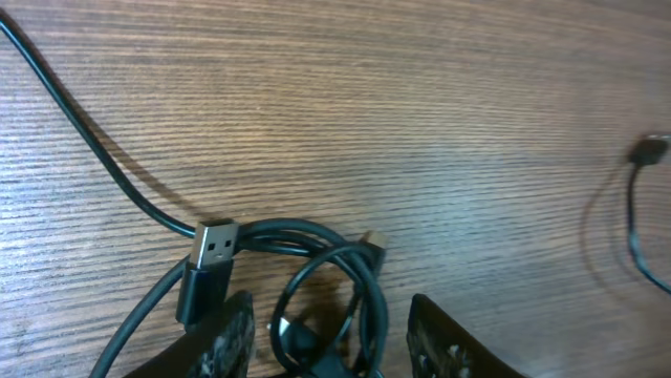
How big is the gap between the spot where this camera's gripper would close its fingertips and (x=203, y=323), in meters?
0.036

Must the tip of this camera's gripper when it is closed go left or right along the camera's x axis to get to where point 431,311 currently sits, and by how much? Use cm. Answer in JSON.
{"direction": "right", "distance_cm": 2.3}

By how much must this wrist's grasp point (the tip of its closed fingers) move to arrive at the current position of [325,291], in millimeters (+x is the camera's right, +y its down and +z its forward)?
(-3, 8, 46)

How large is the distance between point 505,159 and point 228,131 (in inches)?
5.45

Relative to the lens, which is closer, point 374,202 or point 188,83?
point 188,83

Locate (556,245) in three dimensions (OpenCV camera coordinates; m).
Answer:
(0.120, 0.030, 0.185)

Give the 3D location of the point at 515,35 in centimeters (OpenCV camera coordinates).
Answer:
(9.8, -8.5, 18.5)

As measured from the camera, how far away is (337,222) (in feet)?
0.477

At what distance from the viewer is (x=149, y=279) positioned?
0.398 ft

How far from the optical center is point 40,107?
0.114 m

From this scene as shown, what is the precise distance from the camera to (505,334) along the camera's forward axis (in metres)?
0.170

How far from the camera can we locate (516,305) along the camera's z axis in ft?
0.568

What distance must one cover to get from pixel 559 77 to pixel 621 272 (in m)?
0.121

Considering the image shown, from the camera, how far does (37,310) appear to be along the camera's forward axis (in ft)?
0.362

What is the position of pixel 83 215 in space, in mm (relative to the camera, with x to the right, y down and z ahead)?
(-87, 9, 116)

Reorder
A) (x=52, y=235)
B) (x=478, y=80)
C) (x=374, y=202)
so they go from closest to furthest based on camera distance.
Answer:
(x=52, y=235) → (x=374, y=202) → (x=478, y=80)

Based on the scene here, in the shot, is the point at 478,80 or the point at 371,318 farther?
the point at 478,80

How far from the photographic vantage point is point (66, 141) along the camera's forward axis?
116 millimetres

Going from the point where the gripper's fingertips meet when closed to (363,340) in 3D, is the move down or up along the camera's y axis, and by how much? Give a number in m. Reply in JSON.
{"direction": "down", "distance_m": 0.028}

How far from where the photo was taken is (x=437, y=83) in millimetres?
167

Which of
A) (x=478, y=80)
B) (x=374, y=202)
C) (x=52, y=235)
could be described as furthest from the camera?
(x=478, y=80)

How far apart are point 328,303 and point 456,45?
14.0 centimetres

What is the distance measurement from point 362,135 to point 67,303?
12.6 centimetres

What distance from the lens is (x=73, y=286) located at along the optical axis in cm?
11.4

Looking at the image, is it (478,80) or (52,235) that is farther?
(478,80)

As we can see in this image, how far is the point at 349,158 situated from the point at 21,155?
11.7cm

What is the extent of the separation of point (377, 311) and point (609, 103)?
0.644ft
